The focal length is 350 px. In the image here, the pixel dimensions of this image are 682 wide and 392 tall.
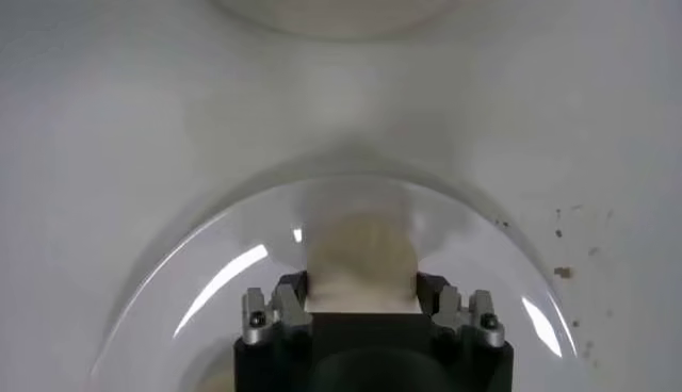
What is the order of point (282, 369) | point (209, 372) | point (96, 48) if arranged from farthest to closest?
point (96, 48) → point (209, 372) → point (282, 369)

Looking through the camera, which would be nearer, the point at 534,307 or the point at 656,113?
the point at 534,307

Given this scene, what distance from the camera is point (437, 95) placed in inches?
10.36

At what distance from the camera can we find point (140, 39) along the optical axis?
246 mm

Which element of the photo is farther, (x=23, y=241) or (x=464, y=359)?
(x=23, y=241)

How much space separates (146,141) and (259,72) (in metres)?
0.091

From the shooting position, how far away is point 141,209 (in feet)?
0.762

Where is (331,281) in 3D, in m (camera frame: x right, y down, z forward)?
(-0.008, 0.054, 0.222)

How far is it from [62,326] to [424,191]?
0.245 meters

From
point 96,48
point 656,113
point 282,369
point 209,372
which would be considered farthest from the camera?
point 656,113

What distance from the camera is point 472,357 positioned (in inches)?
5.50

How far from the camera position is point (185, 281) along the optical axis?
21.5 centimetres

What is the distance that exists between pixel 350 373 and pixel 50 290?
21.4 cm

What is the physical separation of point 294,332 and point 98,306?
15.9 cm

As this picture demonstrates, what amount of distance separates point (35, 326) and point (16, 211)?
0.245 ft

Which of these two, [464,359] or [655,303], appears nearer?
[464,359]

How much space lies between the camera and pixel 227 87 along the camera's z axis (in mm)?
247

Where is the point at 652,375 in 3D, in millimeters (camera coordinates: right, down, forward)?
(228, 132, 258)

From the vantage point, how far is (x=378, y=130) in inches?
10.05

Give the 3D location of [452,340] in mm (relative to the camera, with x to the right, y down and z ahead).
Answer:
(45, 60, 146)

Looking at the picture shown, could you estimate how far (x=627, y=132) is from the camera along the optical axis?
0.277m

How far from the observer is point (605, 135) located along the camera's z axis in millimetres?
274

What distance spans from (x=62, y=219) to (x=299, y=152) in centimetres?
16.2
